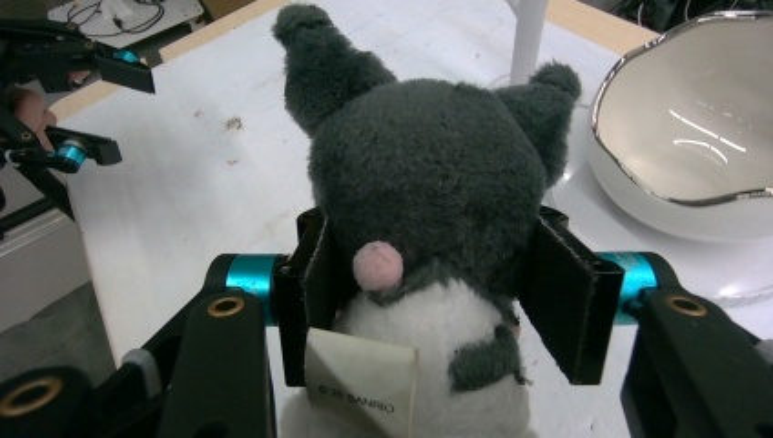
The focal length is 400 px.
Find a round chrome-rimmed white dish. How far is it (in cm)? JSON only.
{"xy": [680, 150], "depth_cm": 28.4}
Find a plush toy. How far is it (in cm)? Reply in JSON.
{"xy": [438, 154], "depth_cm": 8.0}
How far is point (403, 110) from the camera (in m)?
0.085
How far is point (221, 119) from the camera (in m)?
0.416
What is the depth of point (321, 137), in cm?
9.1
